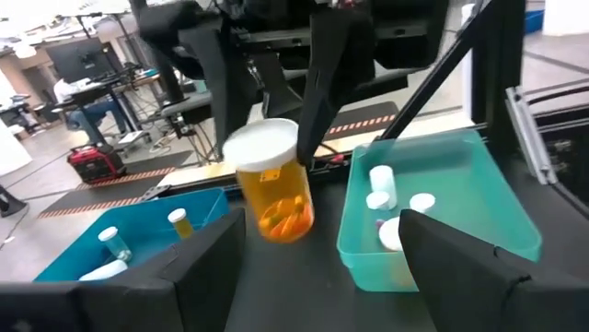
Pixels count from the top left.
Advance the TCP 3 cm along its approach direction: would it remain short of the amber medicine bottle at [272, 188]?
yes
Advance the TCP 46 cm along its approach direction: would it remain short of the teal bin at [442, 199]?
no
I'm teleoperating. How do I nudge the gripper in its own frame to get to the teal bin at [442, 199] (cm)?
right 20.1, then down 13.5, then forward 29.6
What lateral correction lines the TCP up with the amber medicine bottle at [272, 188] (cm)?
left 2.3
